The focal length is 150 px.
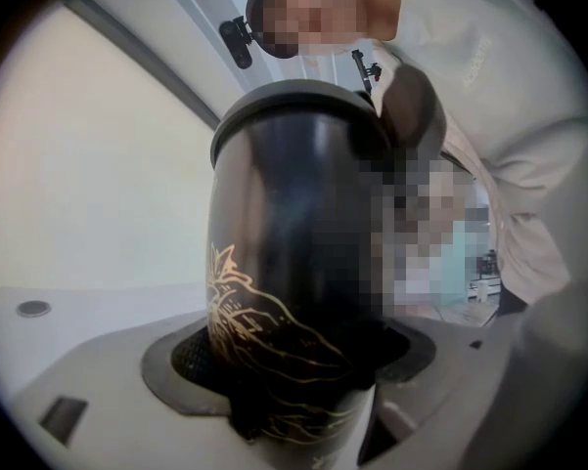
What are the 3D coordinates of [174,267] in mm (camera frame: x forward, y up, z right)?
(701, -187, -683)

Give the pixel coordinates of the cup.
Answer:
(292, 236)

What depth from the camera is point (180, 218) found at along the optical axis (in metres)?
0.740

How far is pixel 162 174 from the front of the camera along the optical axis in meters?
0.606

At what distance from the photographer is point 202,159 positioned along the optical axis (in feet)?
2.805

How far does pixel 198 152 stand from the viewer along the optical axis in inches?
32.03

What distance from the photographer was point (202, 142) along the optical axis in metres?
0.829

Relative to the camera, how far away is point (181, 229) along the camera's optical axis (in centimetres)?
74.8

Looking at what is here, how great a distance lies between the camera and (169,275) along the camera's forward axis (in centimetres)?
66.5

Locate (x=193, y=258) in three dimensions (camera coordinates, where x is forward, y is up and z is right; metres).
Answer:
(0.829, -0.151, -0.642)

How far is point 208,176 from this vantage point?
93.4cm
